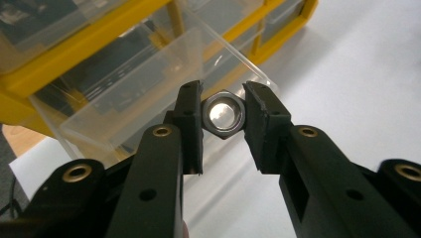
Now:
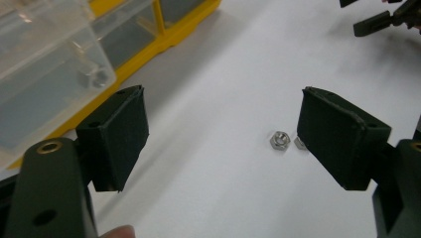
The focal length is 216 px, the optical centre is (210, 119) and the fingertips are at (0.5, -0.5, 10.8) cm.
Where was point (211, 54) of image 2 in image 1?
[296, 75]
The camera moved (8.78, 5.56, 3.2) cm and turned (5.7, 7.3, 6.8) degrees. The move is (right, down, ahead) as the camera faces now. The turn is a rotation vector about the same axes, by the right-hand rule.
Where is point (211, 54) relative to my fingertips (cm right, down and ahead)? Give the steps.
In image 1: (296, 75)
Lens distortion: small
Corrected for the turn = (296, 75) rotated by (-5.7, -7.3, -6.8) degrees = (260, 91)
Shift in x = 260 - 211 = 49 px
Pixels from centre = 260 - 210 = 50 px
Depth = (focal length * move right - pixels from centre * move ahead) / shift = (216 * 8.78 - 50 * 3.2) / 49 = (1896.48 - 160) / 49 = 1736.48 / 49 = 35.4 cm
Right of the camera = (x - centre x) * depth / focal length = (211 - 210) * 35.4 / 216 = 0.2 cm
Down from the camera = (y - centre y) * depth / focal length = (54 - 119) * 35.4 / 216 = -10.7 cm
From the fingertips = (right, down, depth) - fingertips = (0.2, -10.7, 35.4) - (0.5, -0.5, 10.8) = (-0.3, -10.2, 24.6) cm
Between the fingers? no
